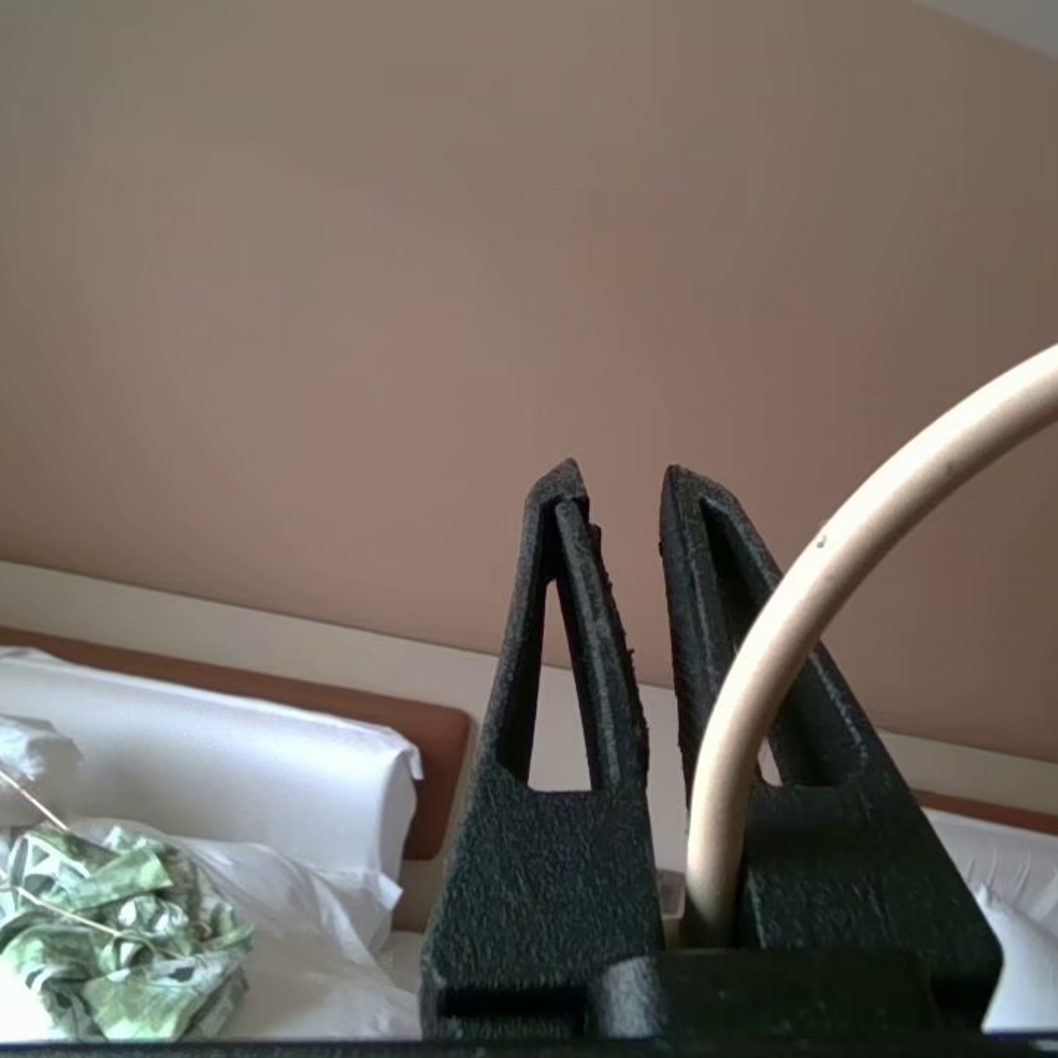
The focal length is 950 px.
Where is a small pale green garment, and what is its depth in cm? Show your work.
Position in the image: (152, 986)
Endpoints: (2, 894), (244, 990)
Size in pixels = sqrt((244 - 2)**2 + (990 - 894)**2) = 260 px
True size ~ 26.0 cm
Depth = focal length * true size / size in pixels = 950 * 26.0 / 260 = 95.0 cm
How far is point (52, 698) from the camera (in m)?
1.414
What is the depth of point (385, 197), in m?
1.538
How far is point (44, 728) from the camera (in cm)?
124.3
